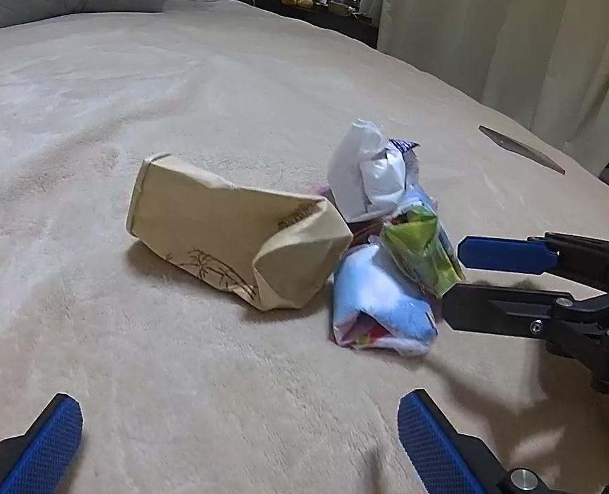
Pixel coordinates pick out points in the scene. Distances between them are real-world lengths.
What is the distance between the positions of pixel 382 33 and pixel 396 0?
200 millimetres

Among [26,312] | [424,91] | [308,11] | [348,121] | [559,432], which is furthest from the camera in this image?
[308,11]

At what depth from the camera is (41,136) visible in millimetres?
233

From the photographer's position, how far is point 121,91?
13.04 inches

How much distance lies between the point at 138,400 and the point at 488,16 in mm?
1818

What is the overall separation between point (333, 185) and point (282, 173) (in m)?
0.07

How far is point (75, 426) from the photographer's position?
3.67 inches

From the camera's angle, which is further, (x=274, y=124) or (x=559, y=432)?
(x=274, y=124)

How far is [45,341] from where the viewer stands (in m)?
0.12

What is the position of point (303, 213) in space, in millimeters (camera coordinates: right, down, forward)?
(0, -13, 156)

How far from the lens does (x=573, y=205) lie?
455 millimetres

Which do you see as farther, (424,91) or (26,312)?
(424,91)

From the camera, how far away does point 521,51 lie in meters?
1.23

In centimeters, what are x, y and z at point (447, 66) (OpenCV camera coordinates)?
(65.9, -81.1, 157.6)

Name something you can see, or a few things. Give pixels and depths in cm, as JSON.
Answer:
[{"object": "crumpled brown paper bag", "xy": [234, 239], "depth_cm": 15.9}, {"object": "thin dark strip", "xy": [523, 149], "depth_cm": 58.9}, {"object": "light blue wrapper", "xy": [382, 310], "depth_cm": 15.9}, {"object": "white wrapper", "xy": [369, 169], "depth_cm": 18.6}, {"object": "green wrapper", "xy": [420, 246], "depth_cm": 16.2}]

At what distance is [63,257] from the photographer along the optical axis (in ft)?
0.52

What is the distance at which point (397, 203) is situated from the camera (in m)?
0.18

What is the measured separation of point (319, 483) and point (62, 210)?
7.13 inches
